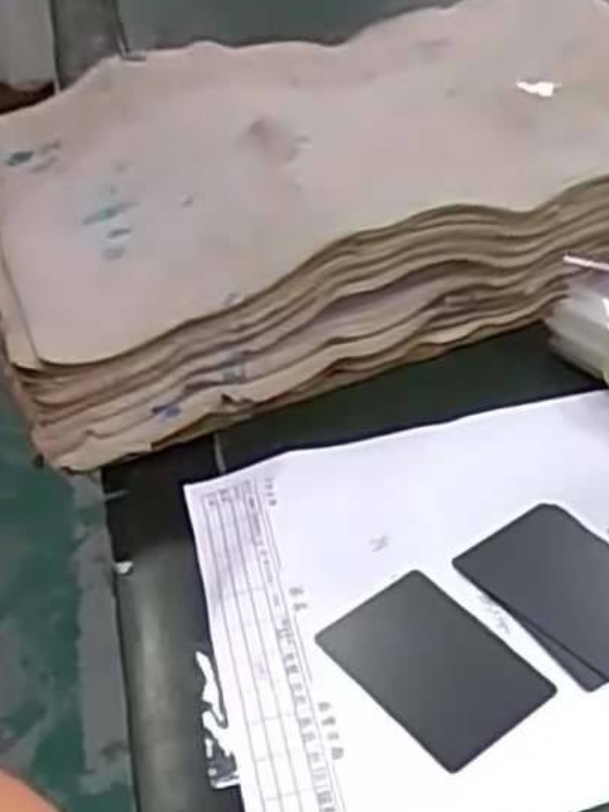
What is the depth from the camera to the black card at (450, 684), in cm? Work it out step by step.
Edges: (368, 598), (507, 733)
Physical size across the line of sight ≈ 7.4 cm
Size in the image = √((507 - 368)² + (733 - 598)²) = 194 px
Focal length ≈ 1080 px
Distance from the camera = focal length · physical size / size in the image = 1080 · 7.4 / 194 = 41.2 cm
